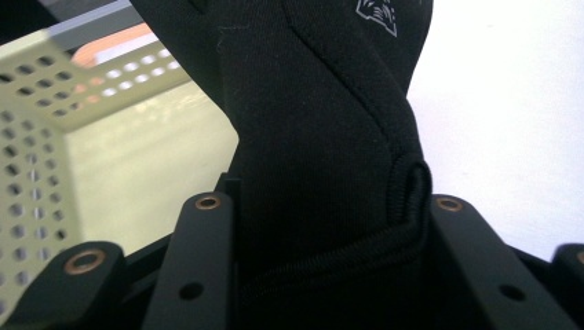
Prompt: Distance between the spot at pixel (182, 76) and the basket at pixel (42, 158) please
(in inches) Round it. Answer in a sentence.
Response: In the real scene, the spot at pixel (182, 76) and the basket at pixel (42, 158) are separated by 5 inches, point to point.

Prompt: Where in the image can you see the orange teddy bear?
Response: This photo doesn't show any orange teddy bear.

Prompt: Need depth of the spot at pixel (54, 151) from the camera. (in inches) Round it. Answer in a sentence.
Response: From where the picture was taken, the spot at pixel (54, 151) is about 10 inches away.

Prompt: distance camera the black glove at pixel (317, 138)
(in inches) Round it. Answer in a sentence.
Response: Relative to the camera, the black glove at pixel (317, 138) sits at a depth of 3 inches.

